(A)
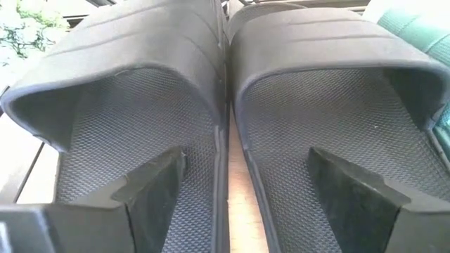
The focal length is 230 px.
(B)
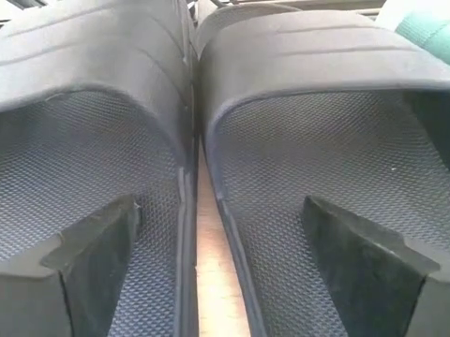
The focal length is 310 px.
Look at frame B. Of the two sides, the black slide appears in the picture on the right.
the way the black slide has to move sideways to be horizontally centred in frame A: left.
